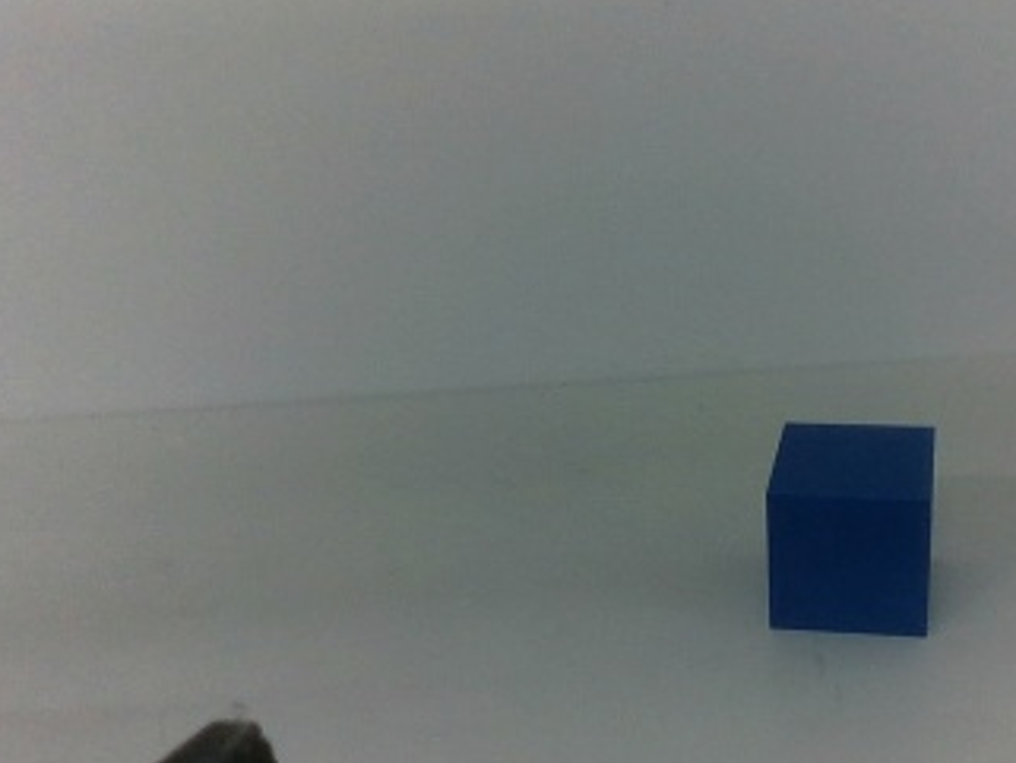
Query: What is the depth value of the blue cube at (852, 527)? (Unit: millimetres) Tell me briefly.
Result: Along the camera's viewing axis, the blue cube at (852, 527) is 441 millimetres out.
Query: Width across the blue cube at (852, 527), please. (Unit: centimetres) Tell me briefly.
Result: Width-wise, the blue cube at (852, 527) comes in at 5 centimetres.
